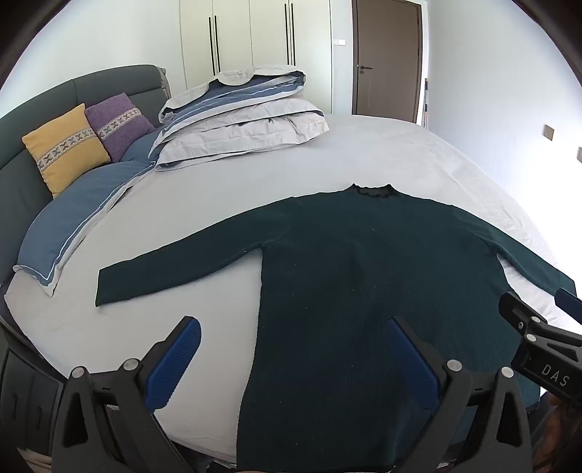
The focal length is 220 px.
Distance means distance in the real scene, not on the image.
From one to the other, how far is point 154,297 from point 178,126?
728mm

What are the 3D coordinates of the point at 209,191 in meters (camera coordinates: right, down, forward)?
(-0.227, -0.163, 0.575)

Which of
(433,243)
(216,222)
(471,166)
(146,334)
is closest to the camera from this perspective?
(146,334)

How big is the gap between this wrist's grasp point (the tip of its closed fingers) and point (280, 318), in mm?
169

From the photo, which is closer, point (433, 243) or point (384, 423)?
point (384, 423)

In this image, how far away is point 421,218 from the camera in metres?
0.428

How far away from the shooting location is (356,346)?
253 millimetres

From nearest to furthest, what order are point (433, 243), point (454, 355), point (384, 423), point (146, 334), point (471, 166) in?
point (384, 423), point (454, 355), point (146, 334), point (433, 243), point (471, 166)

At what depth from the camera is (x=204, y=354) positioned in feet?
0.844

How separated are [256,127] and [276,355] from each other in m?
0.777

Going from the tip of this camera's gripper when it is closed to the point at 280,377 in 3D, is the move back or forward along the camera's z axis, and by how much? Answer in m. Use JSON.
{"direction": "forward", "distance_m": 0.100}

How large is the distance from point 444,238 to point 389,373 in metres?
0.301

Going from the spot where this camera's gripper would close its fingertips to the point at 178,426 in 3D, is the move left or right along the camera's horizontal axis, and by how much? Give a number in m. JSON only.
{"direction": "left", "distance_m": 0.138}

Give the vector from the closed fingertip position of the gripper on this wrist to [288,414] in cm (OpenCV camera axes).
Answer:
(-0.3, 14.4, 6.6)

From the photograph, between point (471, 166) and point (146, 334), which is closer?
point (146, 334)

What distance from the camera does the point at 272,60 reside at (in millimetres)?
1727

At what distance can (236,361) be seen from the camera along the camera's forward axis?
25.3 cm

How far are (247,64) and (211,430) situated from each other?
271.8 cm

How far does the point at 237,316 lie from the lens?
0.301 metres

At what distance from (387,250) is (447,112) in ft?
8.073

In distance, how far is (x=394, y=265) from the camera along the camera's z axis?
1.124 ft

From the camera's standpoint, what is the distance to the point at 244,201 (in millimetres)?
521

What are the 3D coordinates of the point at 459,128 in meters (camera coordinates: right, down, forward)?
(1.683, -1.223, 1.500)

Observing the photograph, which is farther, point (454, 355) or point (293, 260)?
point (293, 260)

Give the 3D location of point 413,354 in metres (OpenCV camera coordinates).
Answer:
(0.052, 0.044, 0.078)

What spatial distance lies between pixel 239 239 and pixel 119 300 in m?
0.263

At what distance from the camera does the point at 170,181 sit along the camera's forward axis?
67.0 cm
